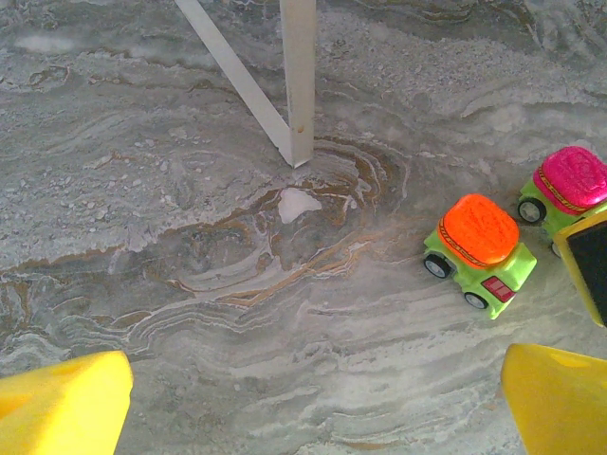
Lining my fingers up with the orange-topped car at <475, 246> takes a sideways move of 0.066 metres right.
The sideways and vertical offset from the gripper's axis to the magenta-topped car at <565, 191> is 0.113 metres right and 0.015 metres up.
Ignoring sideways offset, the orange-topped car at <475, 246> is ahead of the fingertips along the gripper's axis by 0.064 metres.
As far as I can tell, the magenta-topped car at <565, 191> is 0.165 metres from the camera.
